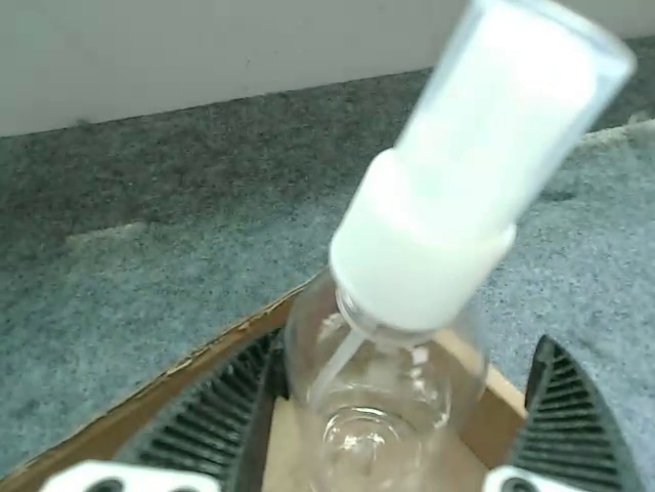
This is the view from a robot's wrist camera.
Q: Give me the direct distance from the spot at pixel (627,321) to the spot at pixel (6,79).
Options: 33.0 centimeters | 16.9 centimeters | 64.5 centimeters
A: 33.0 centimeters
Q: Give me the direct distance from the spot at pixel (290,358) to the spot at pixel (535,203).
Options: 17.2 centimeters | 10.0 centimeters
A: 17.2 centimeters
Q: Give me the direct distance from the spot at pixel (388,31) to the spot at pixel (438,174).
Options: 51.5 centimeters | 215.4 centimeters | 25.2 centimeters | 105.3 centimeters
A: 25.2 centimeters
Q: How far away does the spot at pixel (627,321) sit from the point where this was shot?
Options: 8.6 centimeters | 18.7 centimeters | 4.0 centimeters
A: 18.7 centimeters
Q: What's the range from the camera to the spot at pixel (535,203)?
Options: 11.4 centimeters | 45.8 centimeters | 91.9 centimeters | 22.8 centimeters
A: 22.8 centimeters
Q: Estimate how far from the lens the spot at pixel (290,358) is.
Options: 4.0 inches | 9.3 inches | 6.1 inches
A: 4.0 inches
